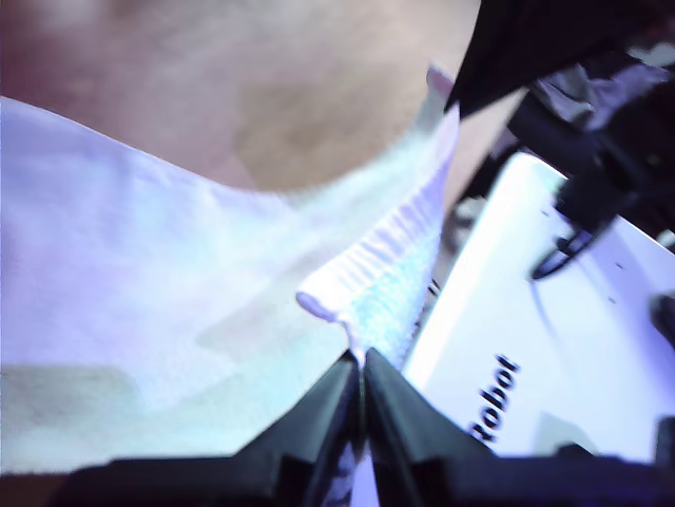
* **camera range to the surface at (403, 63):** 52.2 centimetres.
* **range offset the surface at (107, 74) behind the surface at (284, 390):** 7.9 centimetres.
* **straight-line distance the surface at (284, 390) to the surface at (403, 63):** 38.7 centimetres.
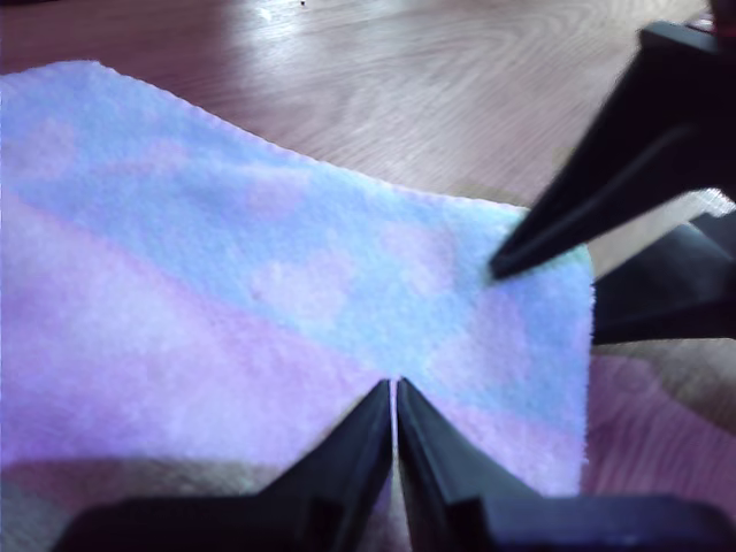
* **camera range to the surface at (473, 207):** 19.9 centimetres.
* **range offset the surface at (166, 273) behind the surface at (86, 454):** 4.4 centimetres.
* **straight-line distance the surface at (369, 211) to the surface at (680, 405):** 13.0 centimetres.
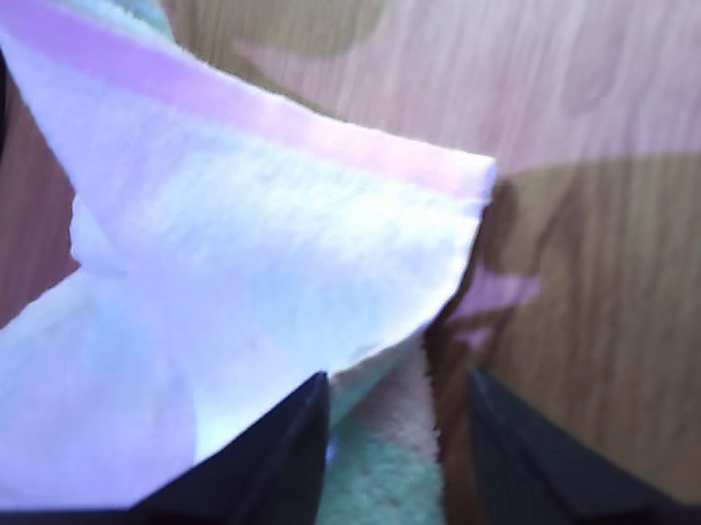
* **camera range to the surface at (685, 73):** 12.6 centimetres.
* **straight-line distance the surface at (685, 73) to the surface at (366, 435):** 11.0 centimetres.
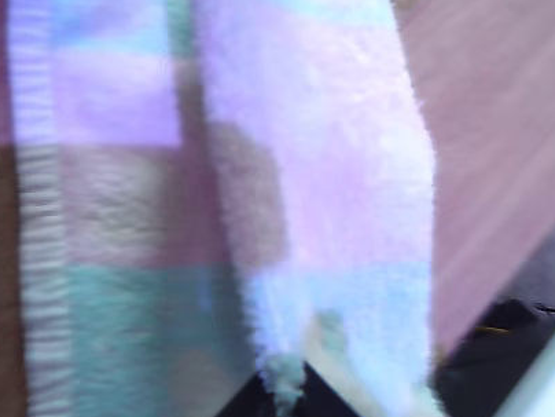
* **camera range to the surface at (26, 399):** 19.0 centimetres.
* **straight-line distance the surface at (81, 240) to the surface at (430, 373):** 12.6 centimetres.
